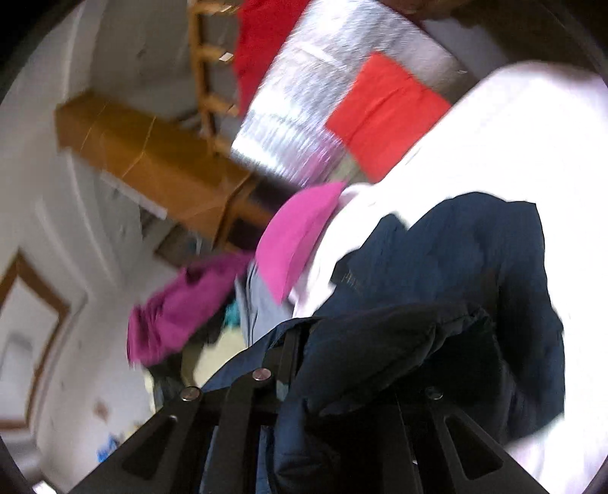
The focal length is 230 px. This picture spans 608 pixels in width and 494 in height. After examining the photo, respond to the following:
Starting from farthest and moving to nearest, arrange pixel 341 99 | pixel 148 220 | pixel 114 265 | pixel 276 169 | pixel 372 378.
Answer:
1. pixel 148 220
2. pixel 114 265
3. pixel 276 169
4. pixel 341 99
5. pixel 372 378

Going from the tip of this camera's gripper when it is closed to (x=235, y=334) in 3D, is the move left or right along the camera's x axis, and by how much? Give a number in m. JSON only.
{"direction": "left", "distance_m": 0.305}

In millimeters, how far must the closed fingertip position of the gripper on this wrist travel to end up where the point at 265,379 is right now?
54

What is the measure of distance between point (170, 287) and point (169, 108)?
268.7cm

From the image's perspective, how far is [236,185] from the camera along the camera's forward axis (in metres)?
1.079

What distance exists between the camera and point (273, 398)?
72 mm

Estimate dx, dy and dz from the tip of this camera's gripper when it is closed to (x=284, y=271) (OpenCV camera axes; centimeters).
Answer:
(-7.0, -2.4, 55.6)

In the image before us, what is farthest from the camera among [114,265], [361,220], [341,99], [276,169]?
[114,265]

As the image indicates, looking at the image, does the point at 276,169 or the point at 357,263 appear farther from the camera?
the point at 276,169

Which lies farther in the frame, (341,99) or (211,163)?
(211,163)

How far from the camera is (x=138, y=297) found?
300.6cm

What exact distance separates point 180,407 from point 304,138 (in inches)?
41.15

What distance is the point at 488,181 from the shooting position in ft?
0.758

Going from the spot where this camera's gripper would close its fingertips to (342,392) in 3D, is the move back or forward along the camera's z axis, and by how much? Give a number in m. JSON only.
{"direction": "back", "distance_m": 0.064}

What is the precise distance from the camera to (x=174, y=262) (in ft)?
12.091

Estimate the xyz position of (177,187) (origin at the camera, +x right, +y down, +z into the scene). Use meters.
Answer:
(-0.680, -0.415, 1.031)

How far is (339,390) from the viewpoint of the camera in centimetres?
6.5

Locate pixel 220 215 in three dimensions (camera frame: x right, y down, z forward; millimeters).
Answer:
(-435, -258, 1095)

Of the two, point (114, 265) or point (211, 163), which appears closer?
point (211, 163)

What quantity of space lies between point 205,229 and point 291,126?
28.46 inches

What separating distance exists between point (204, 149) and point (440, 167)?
120.0 centimetres

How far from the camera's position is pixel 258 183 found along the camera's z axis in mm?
1146

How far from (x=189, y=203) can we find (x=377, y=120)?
989 millimetres

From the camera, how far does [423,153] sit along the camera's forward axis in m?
0.447

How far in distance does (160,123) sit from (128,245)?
8.817ft

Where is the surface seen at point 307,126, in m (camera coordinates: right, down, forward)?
(-0.001, -0.596, 0.863)

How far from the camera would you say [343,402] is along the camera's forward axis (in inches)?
2.49
